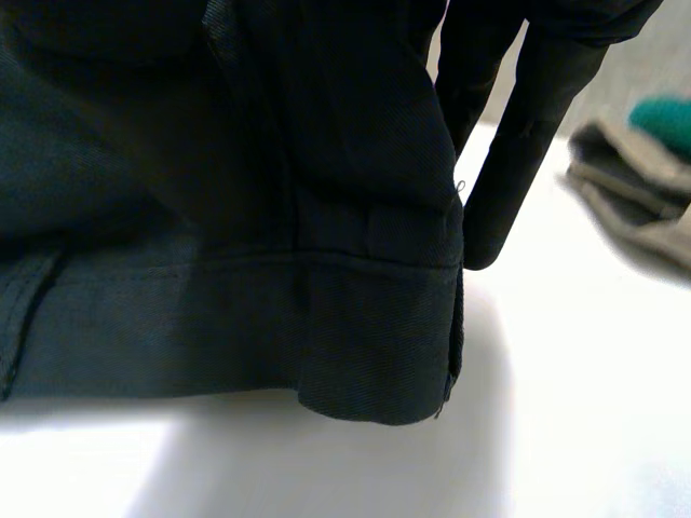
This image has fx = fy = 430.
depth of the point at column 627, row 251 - 10.4 in
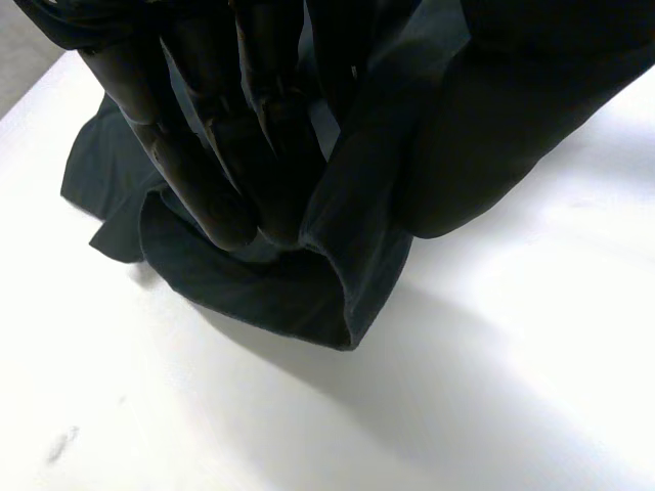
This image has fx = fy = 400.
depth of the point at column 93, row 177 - 17.7 in
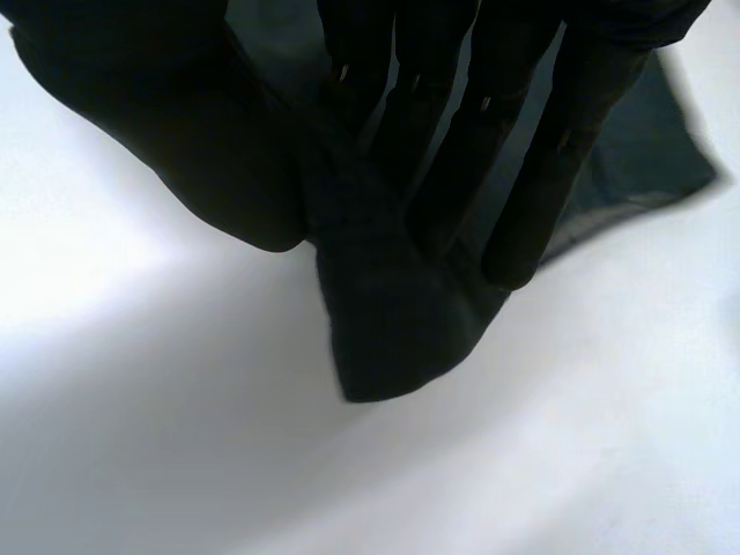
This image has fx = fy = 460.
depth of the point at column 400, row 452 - 8.5 in
